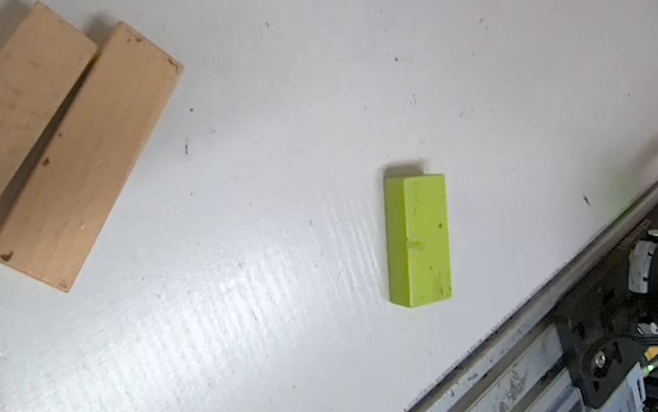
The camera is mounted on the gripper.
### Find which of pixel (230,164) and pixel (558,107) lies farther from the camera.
pixel (558,107)

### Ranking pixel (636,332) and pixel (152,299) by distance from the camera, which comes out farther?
pixel (636,332)

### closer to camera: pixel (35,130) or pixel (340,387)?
pixel (35,130)

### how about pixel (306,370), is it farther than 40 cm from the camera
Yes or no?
no

